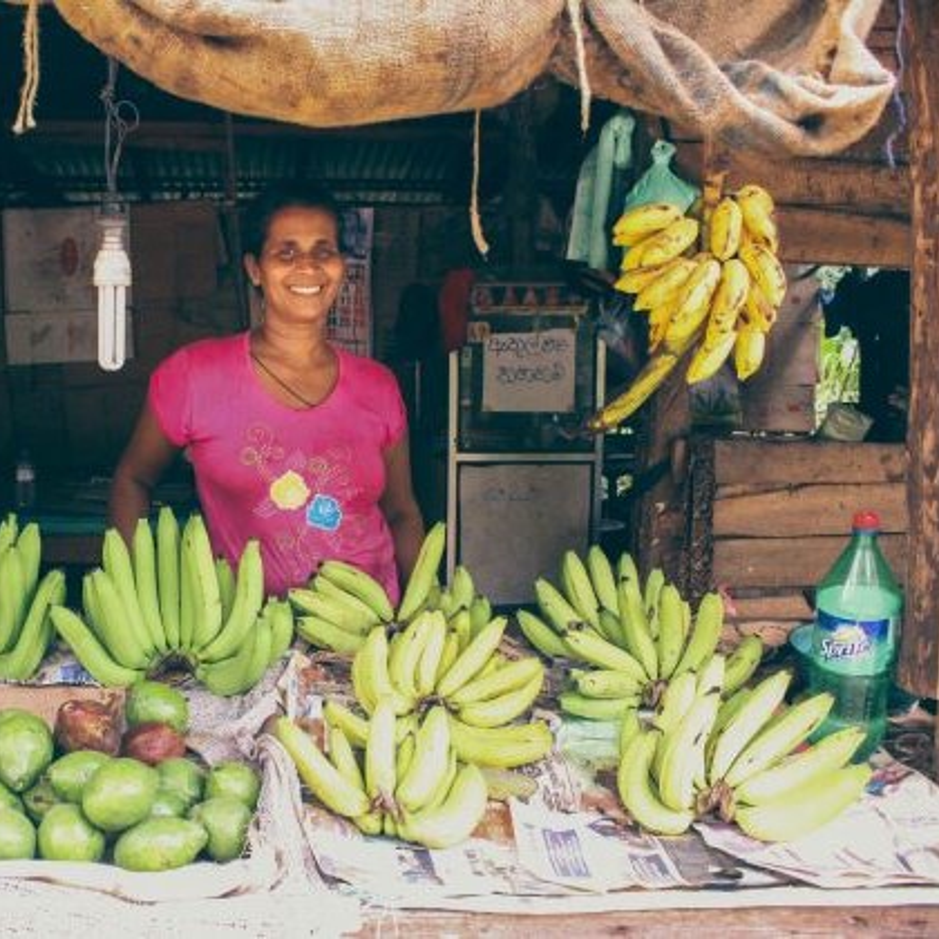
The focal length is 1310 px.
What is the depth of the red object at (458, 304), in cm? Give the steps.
Edges: (460, 267), (449, 351)
True size ≈ 38.1 cm
Apparent size = √((460 − 449)² + (351 − 267)²) = 85 px
Distance = focal length × true size / apparent size = 1310 × 38.1 / 85 = 587.2 cm
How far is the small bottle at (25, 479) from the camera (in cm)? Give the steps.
Edges: (25, 450), (25, 509)
True size ≈ 31.1 cm
Apparent size = 509 − 450 = 59 px
Distance = focal length × true size / apparent size = 1310 × 31.1 / 59 = 690.5 cm
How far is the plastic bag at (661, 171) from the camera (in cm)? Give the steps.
Edges: (626, 195), (699, 195)
True size ≈ 17.4 cm
Apparent size = 699 − 626 = 73 px
Distance = focal length × true size / apparent size = 1310 × 17.4 / 73 = 312.2 cm
